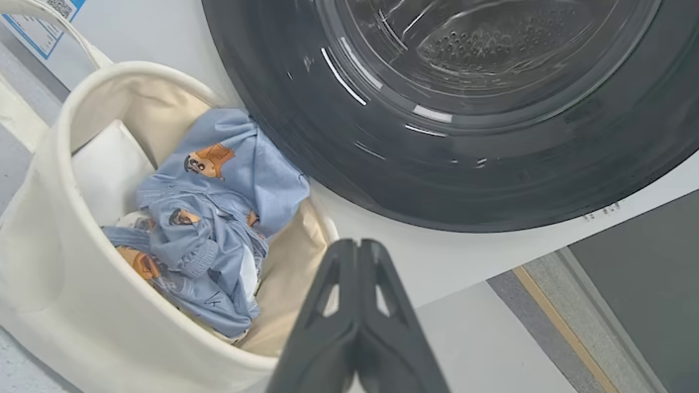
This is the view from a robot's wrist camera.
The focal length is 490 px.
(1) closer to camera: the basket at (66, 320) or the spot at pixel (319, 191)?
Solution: basket at (66, 320)
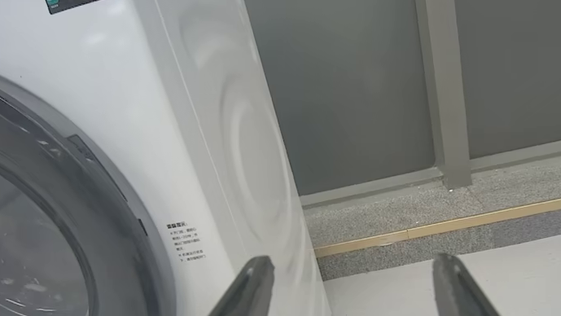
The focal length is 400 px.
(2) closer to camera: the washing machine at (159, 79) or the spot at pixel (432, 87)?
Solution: washing machine at (159, 79)
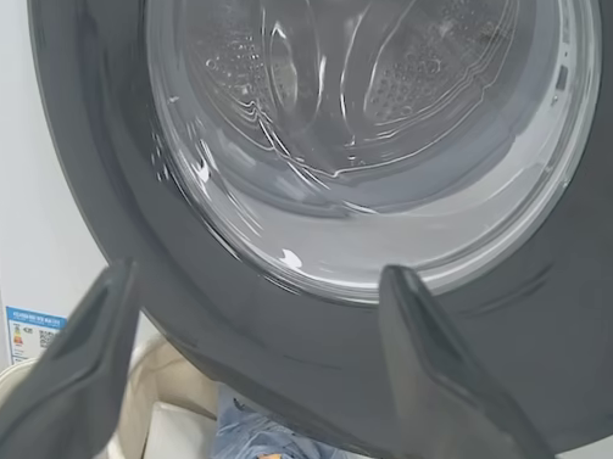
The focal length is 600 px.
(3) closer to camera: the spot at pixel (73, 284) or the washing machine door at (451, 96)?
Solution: washing machine door at (451, 96)
